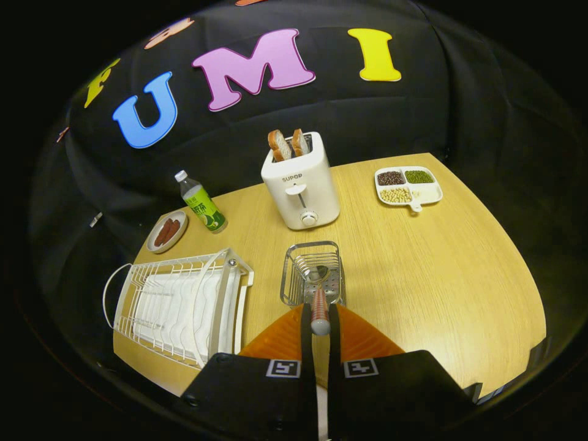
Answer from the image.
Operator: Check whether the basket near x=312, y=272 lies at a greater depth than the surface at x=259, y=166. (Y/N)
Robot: N
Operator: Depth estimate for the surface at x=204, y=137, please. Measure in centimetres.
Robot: I'd say 59.5cm.
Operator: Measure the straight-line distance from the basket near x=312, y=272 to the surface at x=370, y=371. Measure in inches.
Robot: About 9.8in, straight-line.
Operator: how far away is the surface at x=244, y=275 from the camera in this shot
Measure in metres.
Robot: That's 0.374m.
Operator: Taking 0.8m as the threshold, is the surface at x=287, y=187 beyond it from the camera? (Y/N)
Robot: N
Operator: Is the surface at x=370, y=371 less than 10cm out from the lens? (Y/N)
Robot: Y
